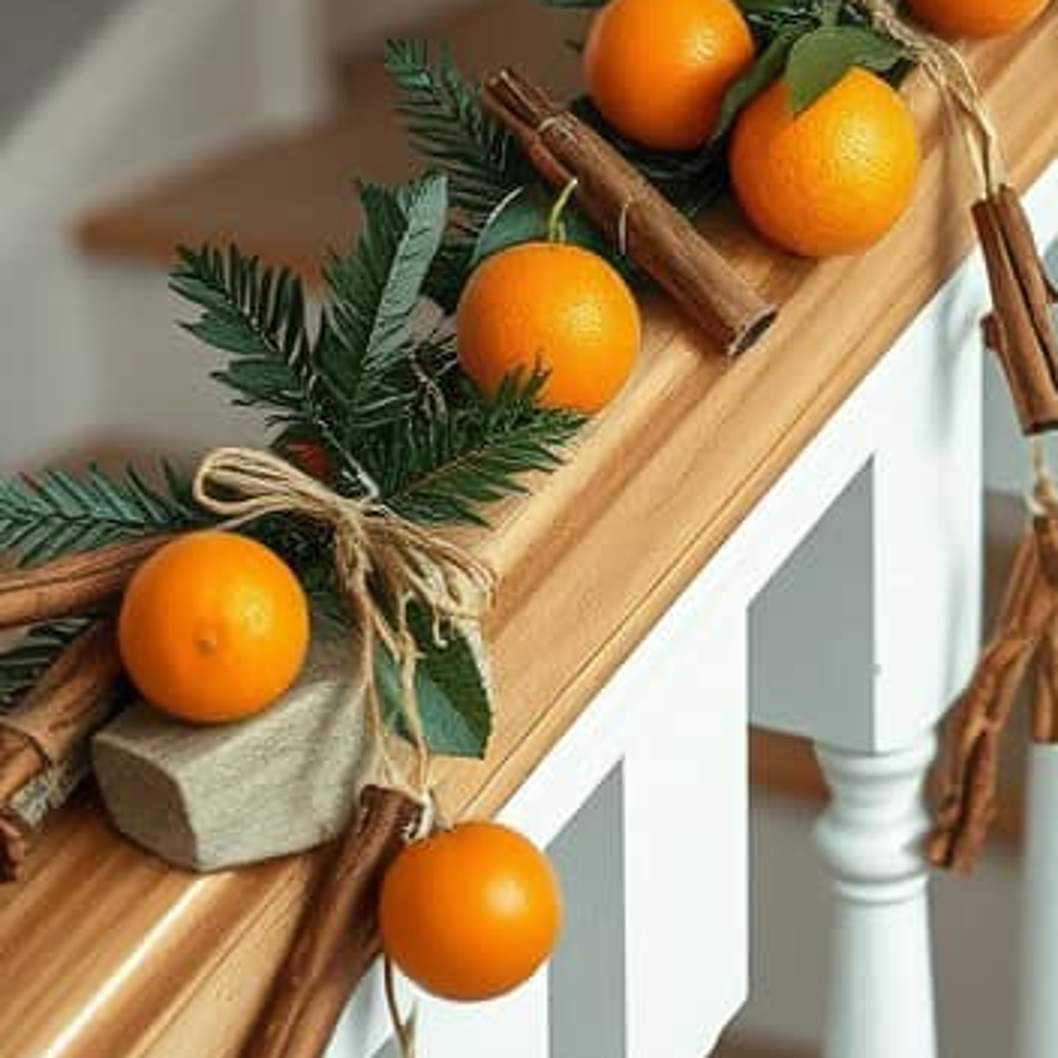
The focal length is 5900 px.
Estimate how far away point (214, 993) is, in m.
1.905
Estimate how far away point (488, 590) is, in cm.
198.3
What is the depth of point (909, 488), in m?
2.223
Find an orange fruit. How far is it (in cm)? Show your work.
Position in the image: (470, 912)
Edges: (386, 954), (551, 870)
Apparent size = √((551 - 386)² + (954 - 870)²) = 185 px
True size ≈ 6.0 cm
Distance = focal length · true size / apparent size = 5900 · 6.0 / 185 = 191.4 cm
